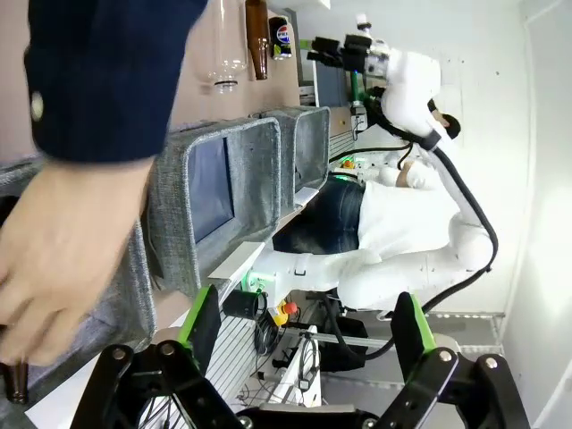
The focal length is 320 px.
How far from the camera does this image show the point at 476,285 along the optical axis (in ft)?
11.298

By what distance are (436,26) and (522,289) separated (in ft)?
9.981

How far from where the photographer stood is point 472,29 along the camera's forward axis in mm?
2546

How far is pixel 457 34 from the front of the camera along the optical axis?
2.639 metres

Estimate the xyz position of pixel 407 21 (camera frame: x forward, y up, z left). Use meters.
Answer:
(2.808, 2.079, -1.277)

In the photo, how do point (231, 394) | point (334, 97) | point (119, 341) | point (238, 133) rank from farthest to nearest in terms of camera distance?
point (334, 97) → point (231, 394) → point (238, 133) → point (119, 341)

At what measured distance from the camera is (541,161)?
8.345ft

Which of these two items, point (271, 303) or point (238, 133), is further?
point (271, 303)

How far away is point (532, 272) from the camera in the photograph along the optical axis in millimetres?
2758

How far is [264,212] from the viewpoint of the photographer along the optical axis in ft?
2.087

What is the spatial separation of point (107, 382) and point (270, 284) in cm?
89.1

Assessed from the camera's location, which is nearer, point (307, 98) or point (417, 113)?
point (417, 113)

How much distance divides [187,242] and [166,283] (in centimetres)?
8.5

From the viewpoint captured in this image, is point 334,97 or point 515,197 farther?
point 515,197

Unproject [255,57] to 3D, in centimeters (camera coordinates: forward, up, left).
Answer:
(65.0, 35.5, 6.8)

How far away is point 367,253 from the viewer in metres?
0.930

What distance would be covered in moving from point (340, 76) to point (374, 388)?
2.927 meters

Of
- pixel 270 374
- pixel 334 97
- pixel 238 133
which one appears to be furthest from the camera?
pixel 334 97

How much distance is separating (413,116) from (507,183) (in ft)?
10.369

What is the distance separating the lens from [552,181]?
233.5 cm

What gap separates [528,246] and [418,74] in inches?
132.20

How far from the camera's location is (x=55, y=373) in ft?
0.846

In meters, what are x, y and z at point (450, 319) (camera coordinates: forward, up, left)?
(3.645, -1.281, -2.096)
